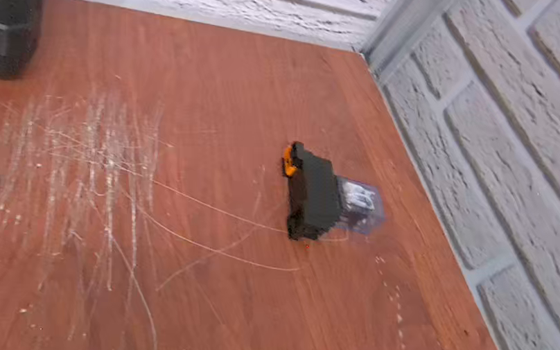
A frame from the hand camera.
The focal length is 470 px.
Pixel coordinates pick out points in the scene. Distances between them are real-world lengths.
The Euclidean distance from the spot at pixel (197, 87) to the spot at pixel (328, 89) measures 14 cm.
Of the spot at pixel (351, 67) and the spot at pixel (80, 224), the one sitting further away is the spot at pixel (351, 67).
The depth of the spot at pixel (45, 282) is 24 cm.
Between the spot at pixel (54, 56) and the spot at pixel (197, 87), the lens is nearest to the spot at pixel (54, 56).
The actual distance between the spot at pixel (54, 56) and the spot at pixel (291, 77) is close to 22 cm.
